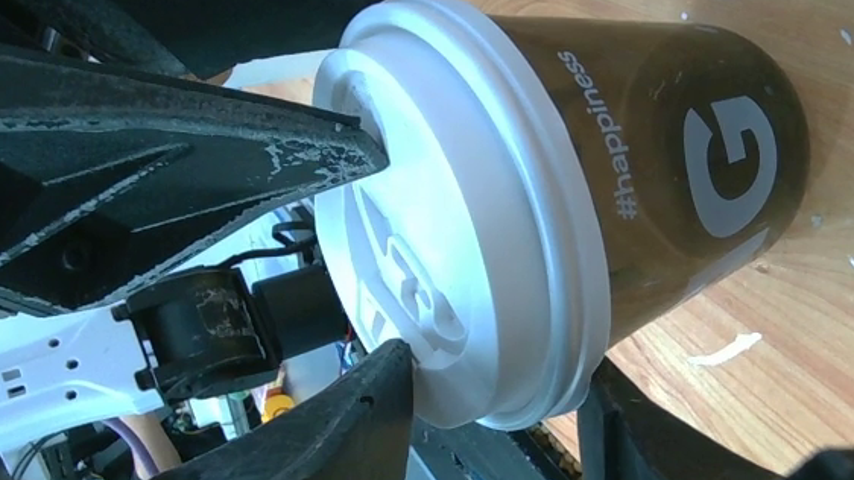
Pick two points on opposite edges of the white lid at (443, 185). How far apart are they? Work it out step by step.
Real size: about 8.3 cm
Edge pixels: (380, 3), (526, 425)
Apparent size = sqrt((526 - 380)^2 + (425 - 3)^2) = 447 px
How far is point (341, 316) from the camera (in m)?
0.485
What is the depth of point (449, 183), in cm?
10.7
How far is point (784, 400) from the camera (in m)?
0.194
